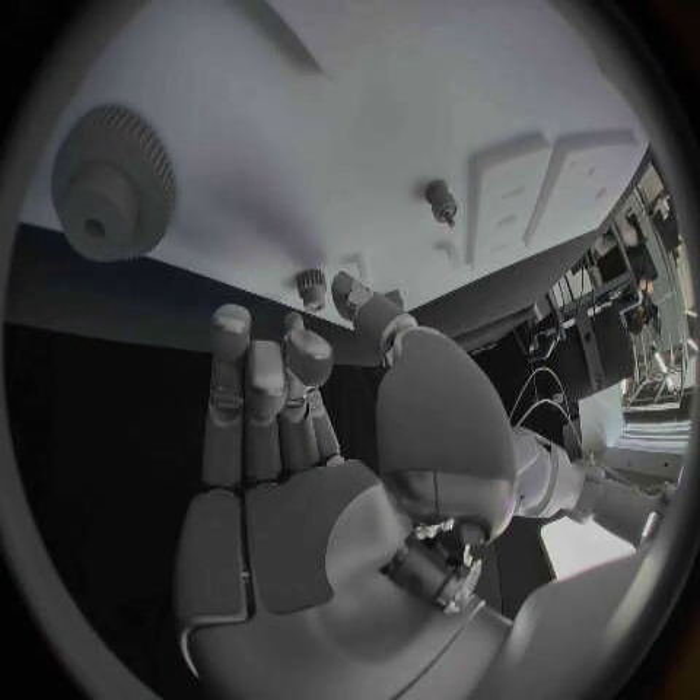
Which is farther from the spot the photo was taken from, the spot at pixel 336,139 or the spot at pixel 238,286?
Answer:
The spot at pixel 238,286
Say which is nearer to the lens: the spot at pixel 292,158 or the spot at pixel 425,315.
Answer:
The spot at pixel 292,158
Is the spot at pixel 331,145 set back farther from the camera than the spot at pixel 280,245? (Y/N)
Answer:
N
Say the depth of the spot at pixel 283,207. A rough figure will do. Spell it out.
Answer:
Eight centimetres
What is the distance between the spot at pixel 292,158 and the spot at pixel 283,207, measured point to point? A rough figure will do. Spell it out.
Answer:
Two centimetres
